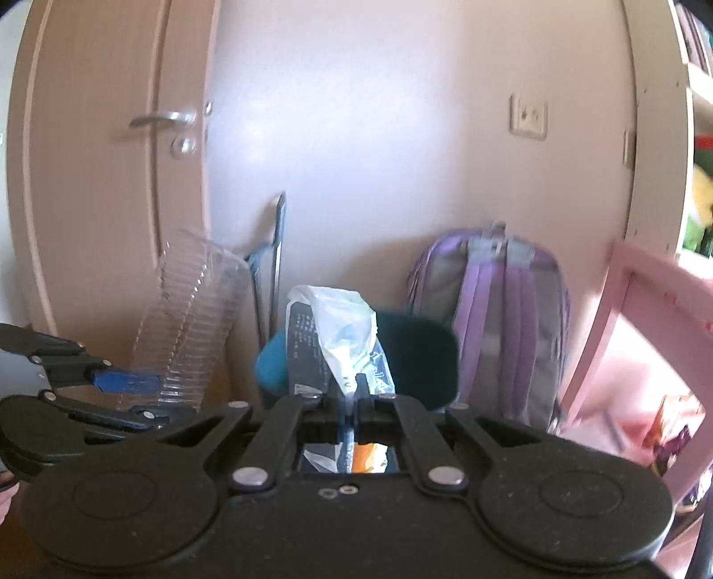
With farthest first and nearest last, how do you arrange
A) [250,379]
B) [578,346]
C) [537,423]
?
[250,379] → [578,346] → [537,423]

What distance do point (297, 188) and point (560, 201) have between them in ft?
1.945

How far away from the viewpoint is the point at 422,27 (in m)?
0.514

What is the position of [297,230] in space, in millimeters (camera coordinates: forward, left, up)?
(752, 117, 164)

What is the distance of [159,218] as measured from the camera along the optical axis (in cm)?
66.7

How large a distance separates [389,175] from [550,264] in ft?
1.253

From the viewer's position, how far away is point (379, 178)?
2.202ft

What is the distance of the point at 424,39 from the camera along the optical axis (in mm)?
527

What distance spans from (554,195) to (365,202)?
42.2 cm

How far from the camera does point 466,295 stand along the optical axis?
578 mm

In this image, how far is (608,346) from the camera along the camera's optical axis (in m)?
0.672

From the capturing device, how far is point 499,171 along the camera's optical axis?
1.994 feet

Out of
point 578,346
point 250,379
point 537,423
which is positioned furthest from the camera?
point 250,379

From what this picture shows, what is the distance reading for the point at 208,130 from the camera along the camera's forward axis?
69.3cm

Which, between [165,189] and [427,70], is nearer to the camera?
[427,70]

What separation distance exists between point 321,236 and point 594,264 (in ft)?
2.144

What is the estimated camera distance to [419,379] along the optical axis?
0.492 metres

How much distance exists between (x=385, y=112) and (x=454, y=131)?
14.9 centimetres

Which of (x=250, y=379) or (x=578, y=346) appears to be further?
(x=250, y=379)

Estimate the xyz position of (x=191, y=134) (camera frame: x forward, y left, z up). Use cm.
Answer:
(59.2, 33.9, 36.0)

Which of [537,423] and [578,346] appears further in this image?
[578,346]

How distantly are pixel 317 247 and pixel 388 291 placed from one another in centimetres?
19.3

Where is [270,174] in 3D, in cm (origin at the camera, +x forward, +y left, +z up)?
(71.3, 18.0, 29.4)
